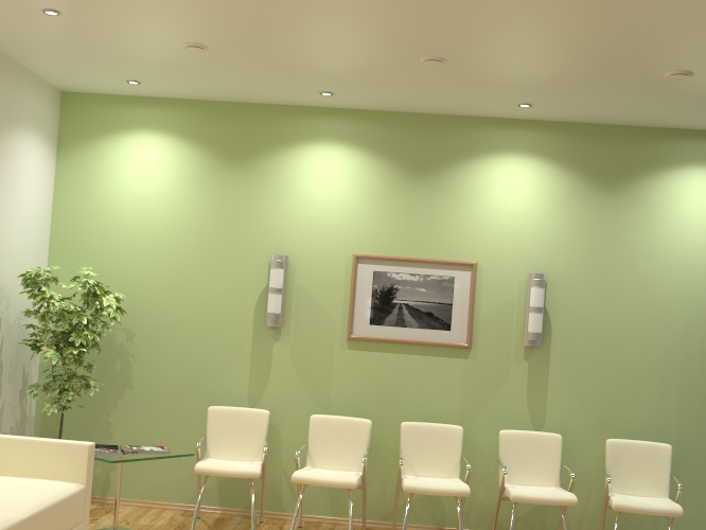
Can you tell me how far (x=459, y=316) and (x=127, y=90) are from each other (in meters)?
3.23

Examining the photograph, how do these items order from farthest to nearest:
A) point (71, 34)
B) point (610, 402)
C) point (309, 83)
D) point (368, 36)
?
point (610, 402)
point (309, 83)
point (71, 34)
point (368, 36)

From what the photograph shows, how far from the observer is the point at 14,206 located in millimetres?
7049

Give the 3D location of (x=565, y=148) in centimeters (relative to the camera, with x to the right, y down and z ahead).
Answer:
(170, -93, 754)

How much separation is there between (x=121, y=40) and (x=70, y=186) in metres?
1.99

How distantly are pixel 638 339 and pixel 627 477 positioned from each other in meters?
1.08

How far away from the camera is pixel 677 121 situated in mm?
7258

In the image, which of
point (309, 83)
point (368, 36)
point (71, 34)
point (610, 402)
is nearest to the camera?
point (368, 36)

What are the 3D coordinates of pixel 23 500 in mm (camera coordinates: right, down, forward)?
(-1835, 1315, 5203)

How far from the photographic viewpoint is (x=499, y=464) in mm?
7204

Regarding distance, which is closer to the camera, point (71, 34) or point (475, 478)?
point (71, 34)

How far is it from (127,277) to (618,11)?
450 cm

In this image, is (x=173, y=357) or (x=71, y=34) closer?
(x=71, y=34)

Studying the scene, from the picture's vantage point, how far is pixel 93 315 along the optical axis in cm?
716

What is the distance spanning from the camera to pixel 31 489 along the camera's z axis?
5.49 m

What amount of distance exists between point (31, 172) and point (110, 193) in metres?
0.68

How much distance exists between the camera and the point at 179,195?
772cm

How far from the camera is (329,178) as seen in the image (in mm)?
7650

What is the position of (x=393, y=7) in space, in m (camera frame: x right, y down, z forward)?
(0.22, -1.38, 5.11)

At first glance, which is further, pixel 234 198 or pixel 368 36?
pixel 234 198

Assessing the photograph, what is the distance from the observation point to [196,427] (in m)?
7.60

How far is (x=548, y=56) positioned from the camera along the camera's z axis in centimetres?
580

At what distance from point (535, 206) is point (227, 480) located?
10.9 feet
